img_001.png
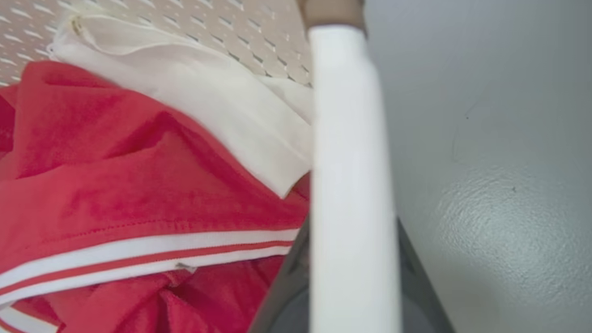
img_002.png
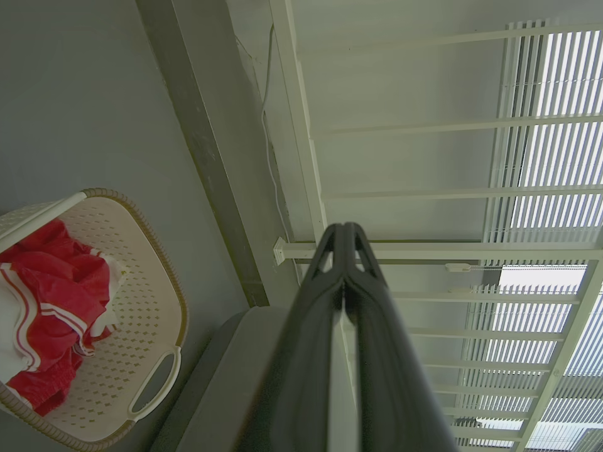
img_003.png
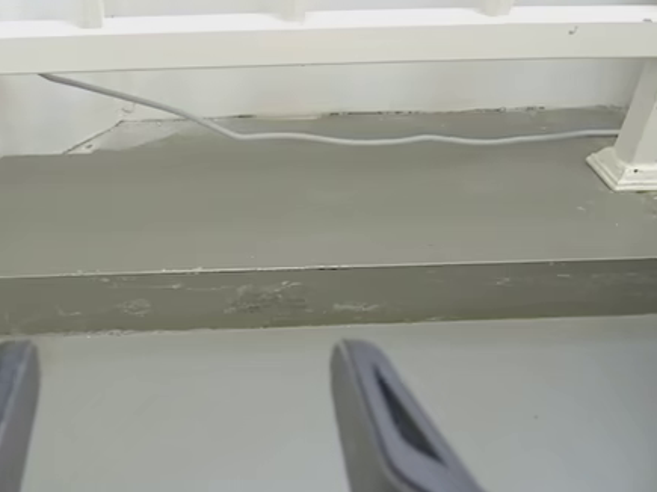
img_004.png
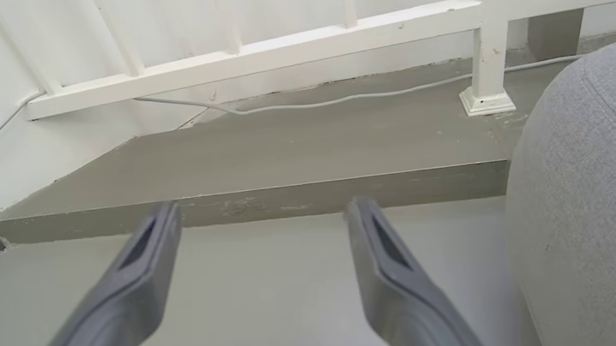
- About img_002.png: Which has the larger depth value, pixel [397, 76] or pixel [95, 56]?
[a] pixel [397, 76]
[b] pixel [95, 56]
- a
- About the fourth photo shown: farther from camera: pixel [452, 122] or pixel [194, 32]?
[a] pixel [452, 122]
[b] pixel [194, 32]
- b
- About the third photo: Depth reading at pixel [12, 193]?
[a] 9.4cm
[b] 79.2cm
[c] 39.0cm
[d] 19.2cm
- b
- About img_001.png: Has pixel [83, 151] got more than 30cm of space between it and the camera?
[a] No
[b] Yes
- a
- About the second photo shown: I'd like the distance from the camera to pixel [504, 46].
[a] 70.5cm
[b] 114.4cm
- a
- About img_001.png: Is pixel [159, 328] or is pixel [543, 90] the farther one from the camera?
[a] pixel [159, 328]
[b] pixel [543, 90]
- b
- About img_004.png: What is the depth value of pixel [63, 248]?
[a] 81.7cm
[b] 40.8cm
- a
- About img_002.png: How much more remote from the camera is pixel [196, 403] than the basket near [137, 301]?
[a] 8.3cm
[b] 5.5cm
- a
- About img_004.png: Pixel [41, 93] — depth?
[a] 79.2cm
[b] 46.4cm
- a
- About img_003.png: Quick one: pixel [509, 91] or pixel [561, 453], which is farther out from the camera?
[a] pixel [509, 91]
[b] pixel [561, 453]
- a
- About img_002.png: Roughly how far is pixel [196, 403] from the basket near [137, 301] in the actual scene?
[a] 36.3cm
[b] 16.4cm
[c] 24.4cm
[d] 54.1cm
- c
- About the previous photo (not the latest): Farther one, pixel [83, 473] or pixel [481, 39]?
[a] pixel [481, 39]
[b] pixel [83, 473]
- a
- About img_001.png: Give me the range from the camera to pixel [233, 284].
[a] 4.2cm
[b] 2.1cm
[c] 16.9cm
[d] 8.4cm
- c
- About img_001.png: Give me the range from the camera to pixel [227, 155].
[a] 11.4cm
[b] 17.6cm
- b
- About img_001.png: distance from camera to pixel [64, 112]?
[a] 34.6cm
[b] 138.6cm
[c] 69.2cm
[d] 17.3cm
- d
